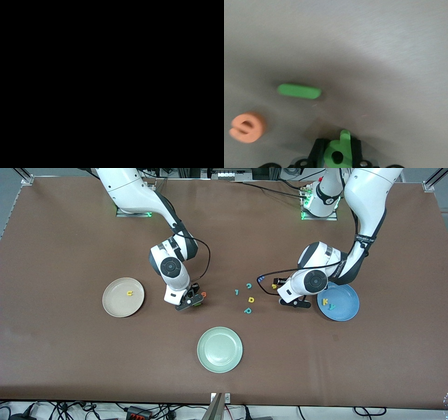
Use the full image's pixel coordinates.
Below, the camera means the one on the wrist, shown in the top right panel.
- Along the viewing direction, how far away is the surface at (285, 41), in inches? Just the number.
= 6.0
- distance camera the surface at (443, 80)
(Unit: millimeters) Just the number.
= 144
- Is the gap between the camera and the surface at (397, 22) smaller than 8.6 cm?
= no
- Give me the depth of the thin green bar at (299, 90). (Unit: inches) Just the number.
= 5.8
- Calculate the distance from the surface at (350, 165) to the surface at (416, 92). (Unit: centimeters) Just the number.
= 8.2
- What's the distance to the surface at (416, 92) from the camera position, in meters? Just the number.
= 0.147
